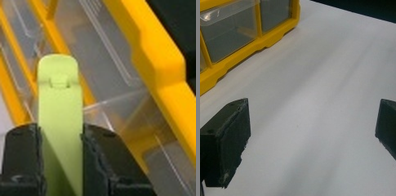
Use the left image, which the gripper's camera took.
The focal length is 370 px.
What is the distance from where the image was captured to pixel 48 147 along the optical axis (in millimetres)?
86

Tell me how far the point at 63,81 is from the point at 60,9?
0.711 ft

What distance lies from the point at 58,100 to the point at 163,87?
11.2 centimetres

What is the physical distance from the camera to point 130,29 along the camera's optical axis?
206 mm

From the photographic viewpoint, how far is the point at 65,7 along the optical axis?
28.7 cm

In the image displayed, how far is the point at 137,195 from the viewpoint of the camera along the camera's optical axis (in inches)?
2.72

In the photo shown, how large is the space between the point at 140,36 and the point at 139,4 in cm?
2.0

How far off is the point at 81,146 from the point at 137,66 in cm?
12.0

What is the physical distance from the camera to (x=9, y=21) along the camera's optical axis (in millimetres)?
420

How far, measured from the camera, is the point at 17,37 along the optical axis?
410mm

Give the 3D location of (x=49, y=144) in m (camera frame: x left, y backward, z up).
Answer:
(0.011, -0.086, -0.011)

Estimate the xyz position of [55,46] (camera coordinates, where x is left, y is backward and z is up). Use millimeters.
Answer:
(37, -310, 43)

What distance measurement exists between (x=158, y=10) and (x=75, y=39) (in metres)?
0.09

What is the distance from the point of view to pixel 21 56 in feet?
1.34

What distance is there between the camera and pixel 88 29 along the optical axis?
0.26 m

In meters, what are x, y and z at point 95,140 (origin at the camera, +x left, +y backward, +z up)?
(0.001, -0.086, -0.010)

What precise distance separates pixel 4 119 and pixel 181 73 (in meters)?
0.35

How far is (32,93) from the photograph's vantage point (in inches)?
15.80
